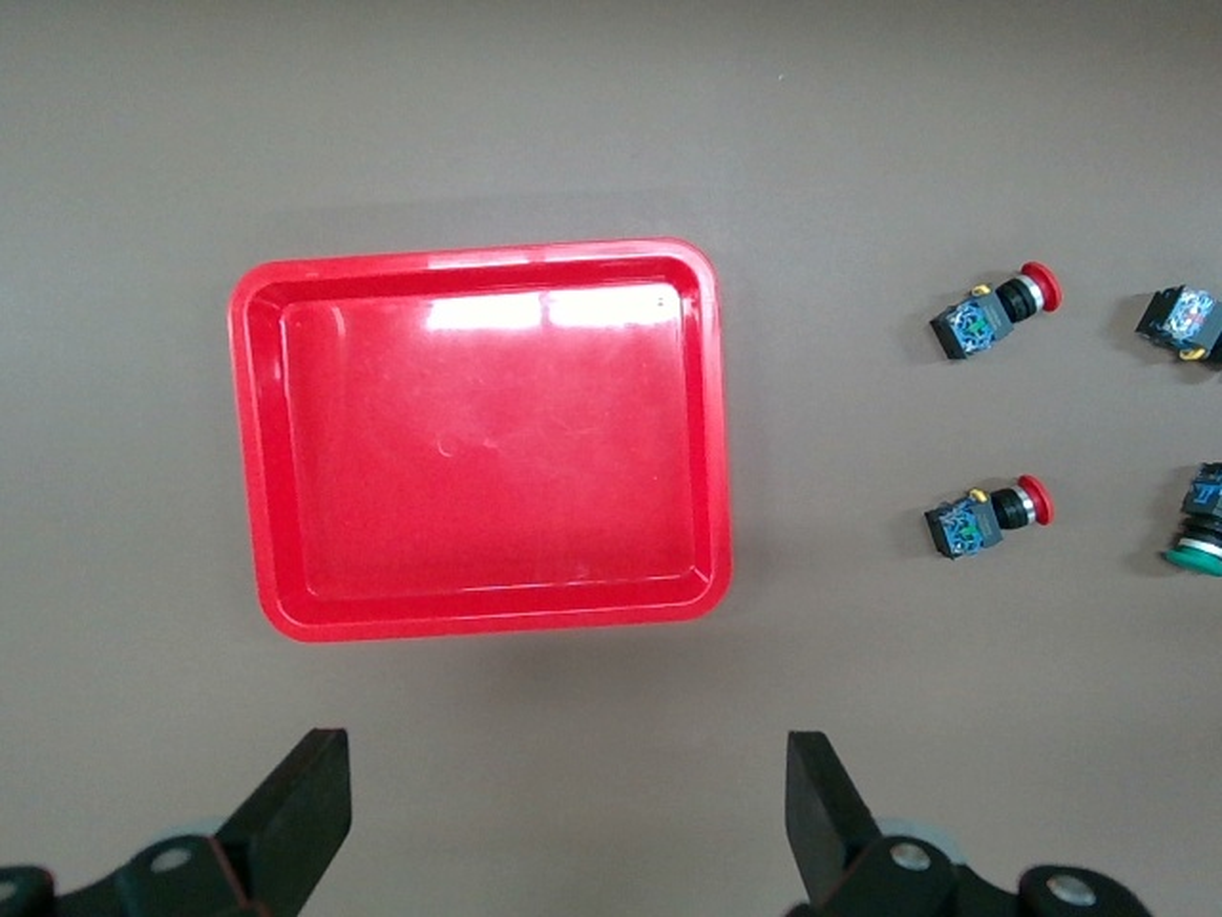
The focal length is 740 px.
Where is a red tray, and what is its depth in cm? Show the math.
Location: (485, 430)
Edges: (245, 454), (723, 426)
Size in pixels = √((723 − 245)² + (454 − 426)²) = 479 px
True size ≈ 33.1 cm
Depth = focal length × true size / size in pixels = 740 × 33.1 / 479 = 51.1 cm
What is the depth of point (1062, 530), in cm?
55.2
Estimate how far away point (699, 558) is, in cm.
53.9
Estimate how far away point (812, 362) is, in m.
0.54
